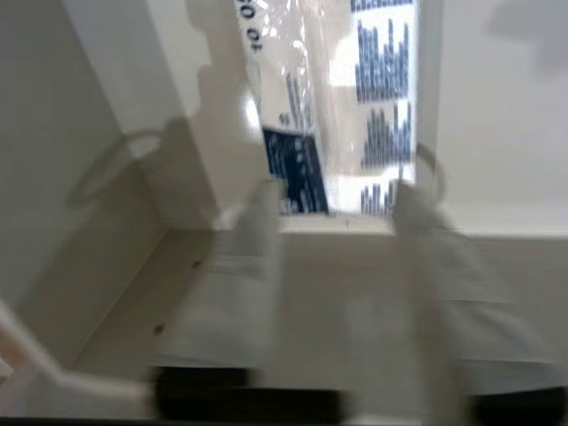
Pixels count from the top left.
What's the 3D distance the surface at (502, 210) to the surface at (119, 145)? 11.3 in.
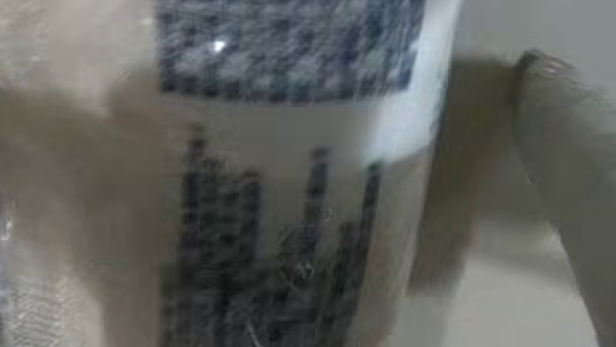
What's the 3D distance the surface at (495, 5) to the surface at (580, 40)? 0.6 in.
